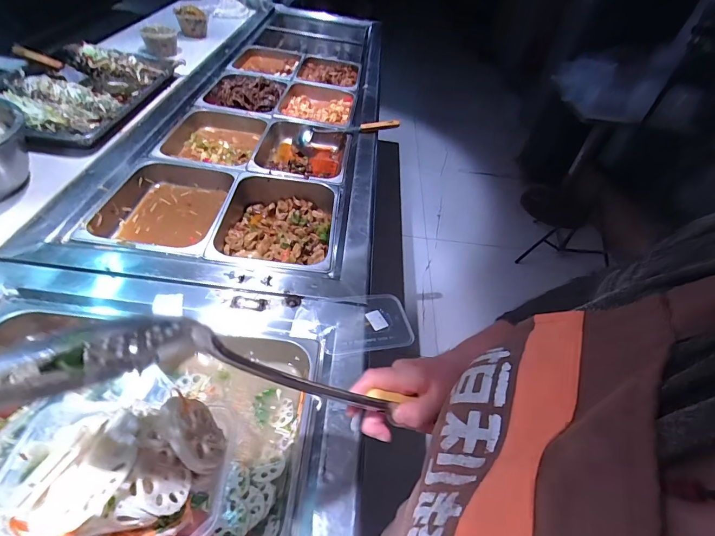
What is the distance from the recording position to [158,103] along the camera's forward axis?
1.094 meters

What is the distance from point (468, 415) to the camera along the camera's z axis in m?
0.275

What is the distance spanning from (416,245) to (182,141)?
1.318 m

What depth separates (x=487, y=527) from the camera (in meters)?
0.189

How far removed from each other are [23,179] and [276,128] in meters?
0.645

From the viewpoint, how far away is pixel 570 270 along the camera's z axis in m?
1.959

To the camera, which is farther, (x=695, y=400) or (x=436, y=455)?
(x=436, y=455)

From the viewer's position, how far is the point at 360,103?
4.485 ft

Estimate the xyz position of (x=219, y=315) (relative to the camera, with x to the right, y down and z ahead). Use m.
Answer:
(-0.236, 0.082, 0.635)

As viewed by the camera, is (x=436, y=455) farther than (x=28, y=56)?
No

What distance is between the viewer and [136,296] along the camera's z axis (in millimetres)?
650

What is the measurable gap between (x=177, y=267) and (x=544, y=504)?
2.280 feet

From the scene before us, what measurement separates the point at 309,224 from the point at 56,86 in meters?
0.784

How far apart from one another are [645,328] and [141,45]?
179.1cm

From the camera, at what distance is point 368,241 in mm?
863

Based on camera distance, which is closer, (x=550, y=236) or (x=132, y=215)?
(x=132, y=215)

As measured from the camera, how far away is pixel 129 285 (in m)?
0.662

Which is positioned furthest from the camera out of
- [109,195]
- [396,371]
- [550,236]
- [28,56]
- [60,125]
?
[550,236]

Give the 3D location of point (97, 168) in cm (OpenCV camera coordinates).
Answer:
(-60.7, -23.3, 86.4)

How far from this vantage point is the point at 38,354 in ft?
1.953

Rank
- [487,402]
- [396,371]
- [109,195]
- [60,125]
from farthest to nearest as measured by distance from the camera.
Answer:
[60,125]
[109,195]
[396,371]
[487,402]

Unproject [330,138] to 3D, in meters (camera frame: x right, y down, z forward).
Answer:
(-0.086, -0.415, 1.191)

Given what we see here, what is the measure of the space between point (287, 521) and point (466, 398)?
0.327 m
